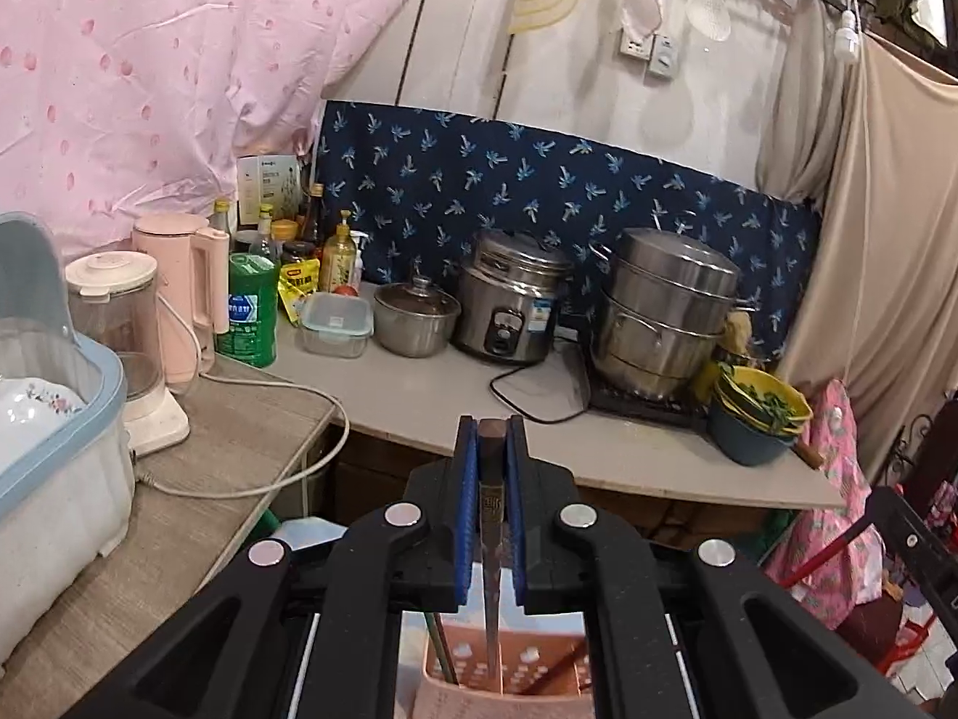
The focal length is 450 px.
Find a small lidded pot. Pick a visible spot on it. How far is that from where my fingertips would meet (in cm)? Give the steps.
Where the fingertips would meet: at (490, 427), depth ≈ 13.1 cm
Small lidded pot: at (416, 313), depth ≈ 88.8 cm
Forward = object depth − fingertip depth = 88.8 − 13.1 = 75.7 cm
Right of the fingertips ≈ -15.1 cm
Down from the fingertips ≈ -3.1 cm
Total distance = √(forward² + right² + down²) = √(75.7² + (-15.1)² + (-3.1)²) = 77.3 cm
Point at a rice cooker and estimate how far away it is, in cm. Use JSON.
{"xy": [509, 298], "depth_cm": 92.0}
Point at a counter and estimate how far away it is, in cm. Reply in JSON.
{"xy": [461, 393], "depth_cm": 83.9}
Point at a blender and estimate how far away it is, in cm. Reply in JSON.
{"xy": [120, 342], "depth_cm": 41.1}
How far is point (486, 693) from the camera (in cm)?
22.8
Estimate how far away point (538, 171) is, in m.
1.094
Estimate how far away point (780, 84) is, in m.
1.024
